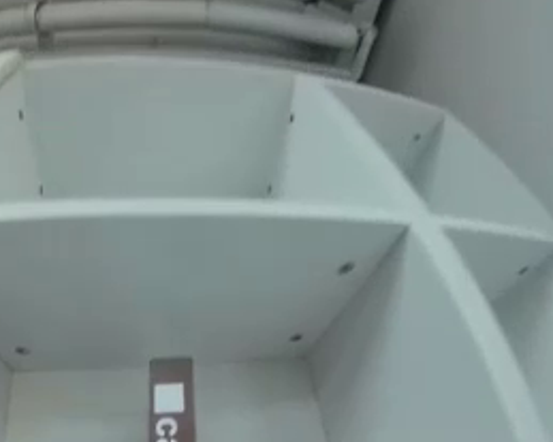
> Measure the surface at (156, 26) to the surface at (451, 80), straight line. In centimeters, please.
About 88.5 cm
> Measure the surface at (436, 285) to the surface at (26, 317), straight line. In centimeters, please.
About 34.0 cm
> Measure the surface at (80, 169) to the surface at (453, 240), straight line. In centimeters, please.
About 50.7 cm
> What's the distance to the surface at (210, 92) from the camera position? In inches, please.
About 18.0 in
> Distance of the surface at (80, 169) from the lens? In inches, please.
About 17.9 in
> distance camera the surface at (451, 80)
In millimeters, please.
About 965 mm
